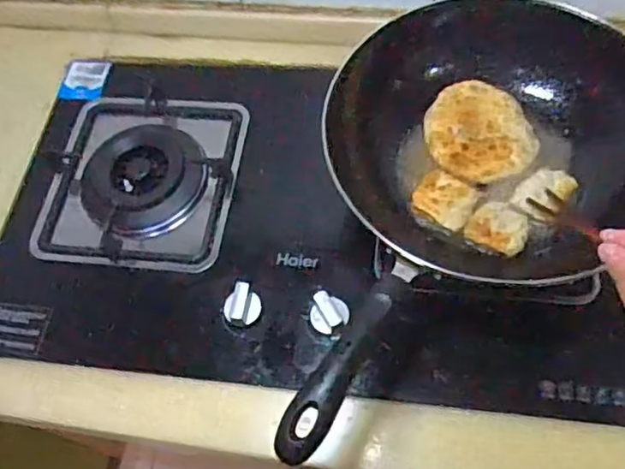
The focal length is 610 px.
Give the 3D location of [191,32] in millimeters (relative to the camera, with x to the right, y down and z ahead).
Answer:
(-172, -286, 870)

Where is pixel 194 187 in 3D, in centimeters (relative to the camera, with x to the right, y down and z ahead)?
(-13.9, -5.6, 72.6)

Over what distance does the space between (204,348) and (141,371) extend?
6.9 cm

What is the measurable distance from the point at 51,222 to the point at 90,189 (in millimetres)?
58

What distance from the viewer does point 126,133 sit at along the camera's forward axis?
2.512 feet

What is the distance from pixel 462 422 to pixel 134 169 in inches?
18.38

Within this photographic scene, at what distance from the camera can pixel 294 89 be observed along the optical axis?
2.452ft

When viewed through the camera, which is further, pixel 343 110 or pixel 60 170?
pixel 60 170

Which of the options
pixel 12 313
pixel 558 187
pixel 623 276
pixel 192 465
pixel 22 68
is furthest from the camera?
pixel 192 465

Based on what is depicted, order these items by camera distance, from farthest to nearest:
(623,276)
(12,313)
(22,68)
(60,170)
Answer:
1. (22,68)
2. (60,170)
3. (12,313)
4. (623,276)

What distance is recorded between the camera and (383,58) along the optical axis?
0.627 m

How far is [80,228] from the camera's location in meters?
0.719

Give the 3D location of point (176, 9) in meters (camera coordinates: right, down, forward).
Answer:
(-0.191, -0.316, 0.863)

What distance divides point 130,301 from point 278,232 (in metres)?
0.179

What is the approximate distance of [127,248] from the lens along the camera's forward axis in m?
0.703

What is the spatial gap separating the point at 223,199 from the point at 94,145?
0.608 ft

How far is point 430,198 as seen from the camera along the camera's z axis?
2.015 ft

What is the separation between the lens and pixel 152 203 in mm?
721

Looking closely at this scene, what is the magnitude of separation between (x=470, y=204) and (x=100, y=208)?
42.4 cm

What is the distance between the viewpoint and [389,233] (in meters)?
0.612

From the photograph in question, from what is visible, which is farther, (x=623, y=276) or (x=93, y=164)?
(x=93, y=164)

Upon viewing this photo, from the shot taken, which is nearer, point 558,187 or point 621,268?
point 621,268

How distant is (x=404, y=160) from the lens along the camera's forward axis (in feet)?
2.089
